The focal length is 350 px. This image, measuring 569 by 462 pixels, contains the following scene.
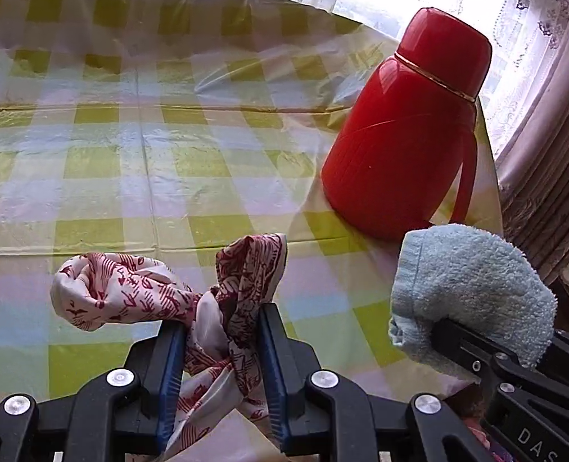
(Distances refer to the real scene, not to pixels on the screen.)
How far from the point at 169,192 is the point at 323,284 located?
0.158m

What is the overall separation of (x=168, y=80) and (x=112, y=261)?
43.7 cm

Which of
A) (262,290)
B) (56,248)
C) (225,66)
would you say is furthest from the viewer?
(225,66)

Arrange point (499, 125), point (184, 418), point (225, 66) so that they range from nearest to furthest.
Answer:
point (184, 418), point (225, 66), point (499, 125)

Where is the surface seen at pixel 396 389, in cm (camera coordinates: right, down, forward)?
(8.9, 11.7, 23.3)

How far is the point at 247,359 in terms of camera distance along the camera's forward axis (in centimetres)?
10.8

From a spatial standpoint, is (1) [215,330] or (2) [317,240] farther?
(2) [317,240]

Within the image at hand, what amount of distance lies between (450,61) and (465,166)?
9.2cm

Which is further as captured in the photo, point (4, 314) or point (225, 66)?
point (225, 66)

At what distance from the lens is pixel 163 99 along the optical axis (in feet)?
1.403

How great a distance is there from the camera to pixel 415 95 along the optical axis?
27.2cm

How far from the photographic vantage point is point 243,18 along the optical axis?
0.507 m

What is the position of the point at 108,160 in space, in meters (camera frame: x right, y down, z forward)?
(-0.172, -0.070, 0.306)

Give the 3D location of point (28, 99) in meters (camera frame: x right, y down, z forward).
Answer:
(-0.322, -0.173, 0.332)

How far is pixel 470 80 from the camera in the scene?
264 mm

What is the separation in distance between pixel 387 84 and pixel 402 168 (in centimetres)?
7.8

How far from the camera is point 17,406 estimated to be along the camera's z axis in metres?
0.053

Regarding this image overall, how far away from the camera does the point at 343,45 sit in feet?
1.859

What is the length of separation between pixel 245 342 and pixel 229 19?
558mm

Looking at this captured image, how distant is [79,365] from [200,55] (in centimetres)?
49.2

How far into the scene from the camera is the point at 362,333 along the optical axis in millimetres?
261

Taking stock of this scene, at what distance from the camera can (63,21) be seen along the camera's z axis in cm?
37.1

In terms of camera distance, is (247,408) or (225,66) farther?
(225,66)
